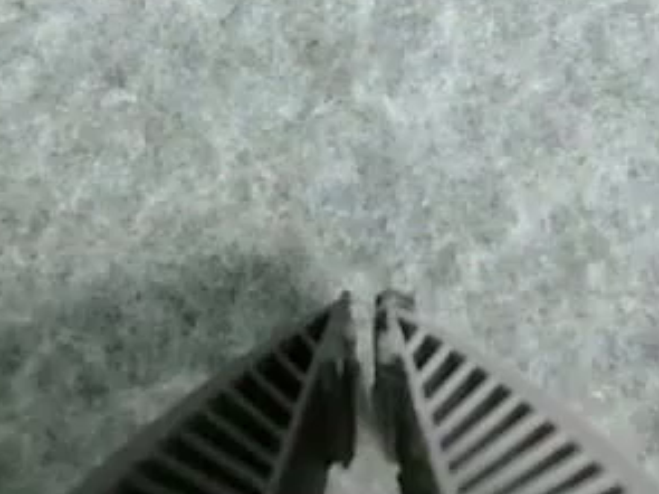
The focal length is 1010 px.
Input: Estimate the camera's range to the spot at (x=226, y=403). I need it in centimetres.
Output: Approx. 11.1 centimetres
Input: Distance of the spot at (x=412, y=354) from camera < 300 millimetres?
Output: Yes
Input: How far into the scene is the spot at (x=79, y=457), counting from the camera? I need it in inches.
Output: Approx. 5.5 inches
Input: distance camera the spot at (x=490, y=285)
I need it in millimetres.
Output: Approx. 138 millimetres
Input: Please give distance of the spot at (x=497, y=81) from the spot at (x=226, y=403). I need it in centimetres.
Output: Approx. 6.1 centimetres
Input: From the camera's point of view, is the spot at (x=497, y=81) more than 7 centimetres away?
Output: Yes
